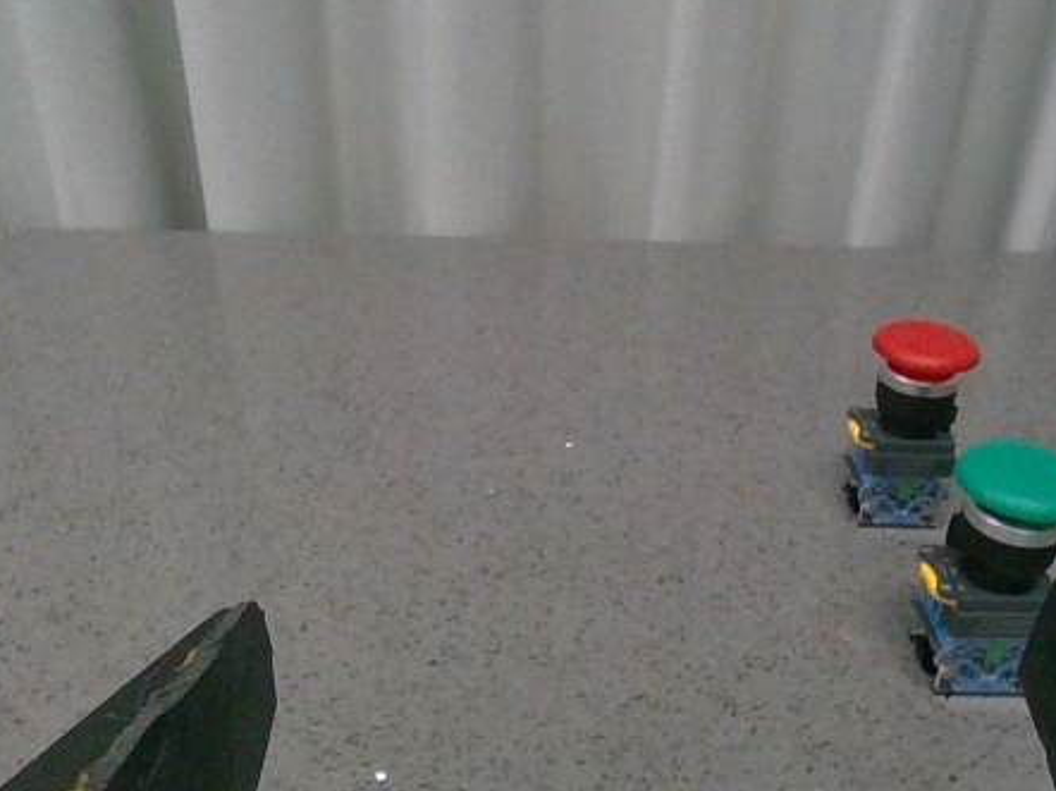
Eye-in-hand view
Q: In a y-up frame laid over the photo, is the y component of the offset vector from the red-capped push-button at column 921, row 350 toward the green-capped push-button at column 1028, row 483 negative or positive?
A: negative
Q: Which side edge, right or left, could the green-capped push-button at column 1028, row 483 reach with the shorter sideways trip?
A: right
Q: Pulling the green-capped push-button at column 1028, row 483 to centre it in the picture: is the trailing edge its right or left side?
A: right
